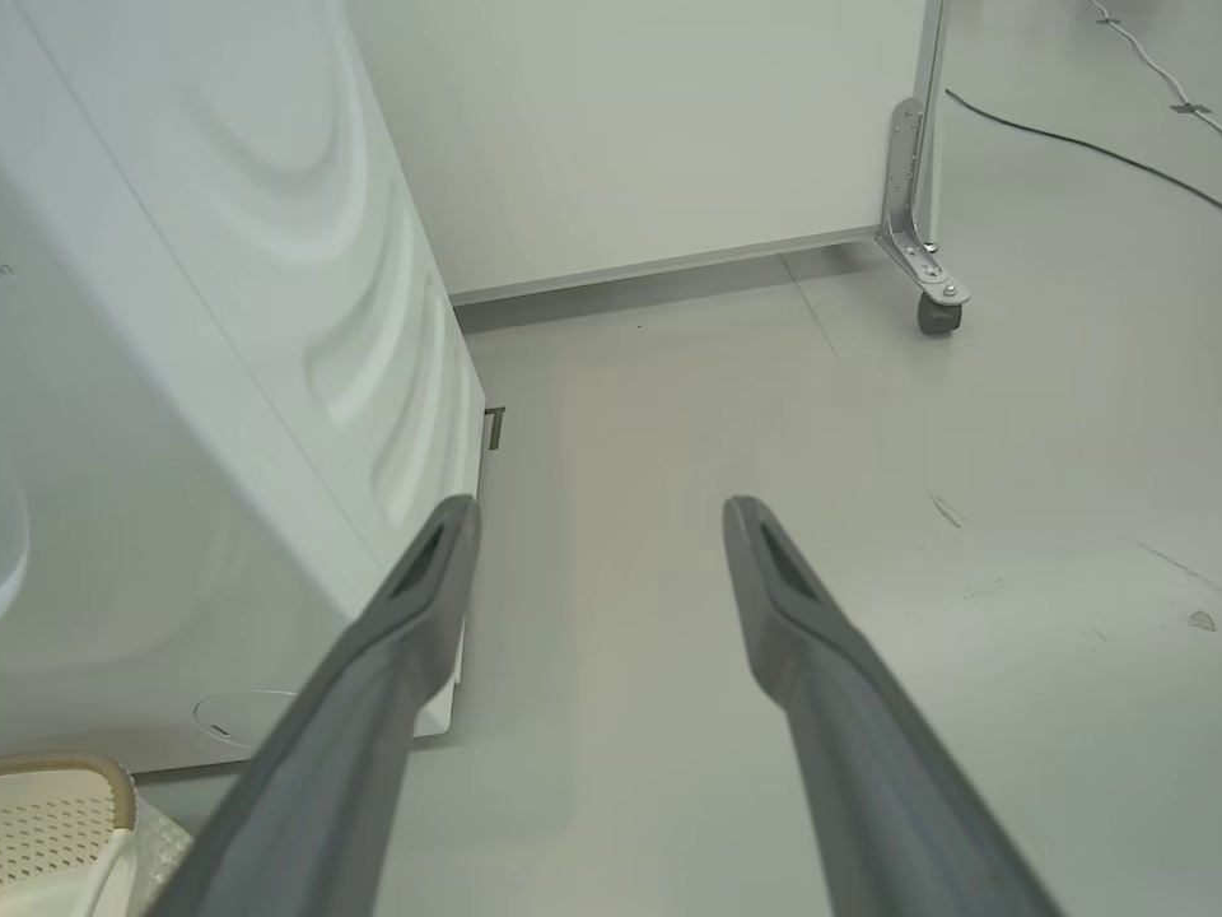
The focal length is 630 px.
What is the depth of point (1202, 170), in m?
0.93
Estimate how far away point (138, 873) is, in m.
0.35
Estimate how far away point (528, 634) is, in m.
0.57
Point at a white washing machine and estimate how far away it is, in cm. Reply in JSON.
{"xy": [115, 341], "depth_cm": 22.5}
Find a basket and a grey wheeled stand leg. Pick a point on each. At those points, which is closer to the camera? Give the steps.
Basket: at (19, 836), depth ≈ 43.3 cm
Grey wheeled stand leg: at (947, 294), depth ≈ 72.1 cm
Comparison: 43.3 < 72.1
Closer: basket
